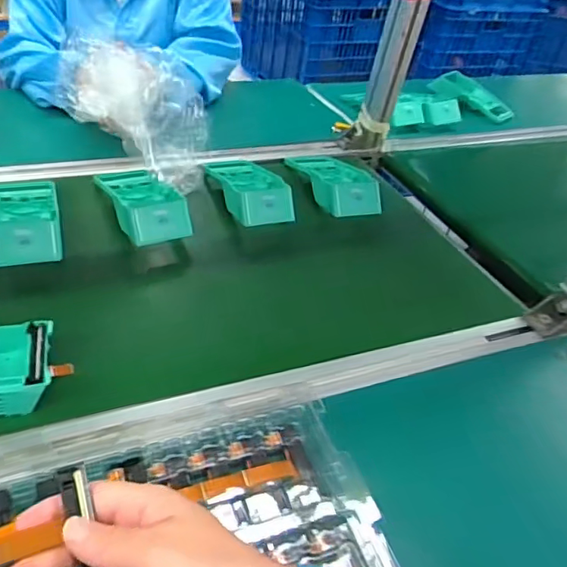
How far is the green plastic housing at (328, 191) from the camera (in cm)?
80.6
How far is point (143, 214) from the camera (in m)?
0.676
